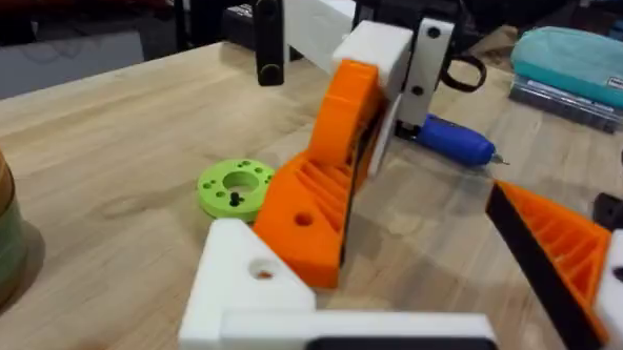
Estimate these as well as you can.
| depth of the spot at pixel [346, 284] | 0.35 meters. |
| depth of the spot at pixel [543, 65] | 0.72 meters. |
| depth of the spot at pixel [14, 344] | 0.27 meters. |
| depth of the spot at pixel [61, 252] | 0.33 meters. |
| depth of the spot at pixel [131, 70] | 0.63 meters. |
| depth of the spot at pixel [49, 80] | 1.34 meters. |
